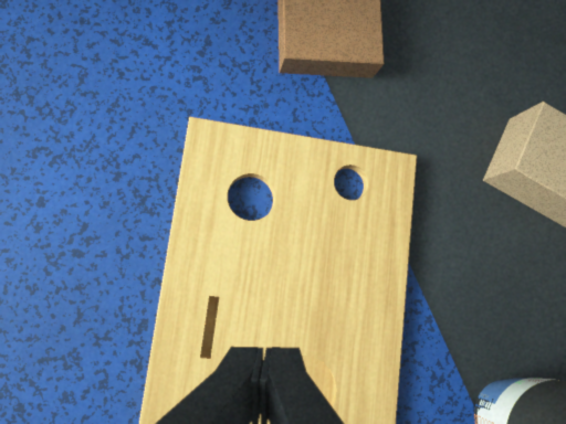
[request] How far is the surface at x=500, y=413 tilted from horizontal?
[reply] 80°
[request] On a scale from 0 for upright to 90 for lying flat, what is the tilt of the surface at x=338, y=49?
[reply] 90°
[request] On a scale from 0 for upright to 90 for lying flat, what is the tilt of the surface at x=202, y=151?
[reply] 90°
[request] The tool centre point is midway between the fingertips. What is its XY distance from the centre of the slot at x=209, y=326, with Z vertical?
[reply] 2 centimetres
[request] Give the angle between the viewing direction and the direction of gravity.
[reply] 12°
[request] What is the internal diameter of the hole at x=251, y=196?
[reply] 3 centimetres
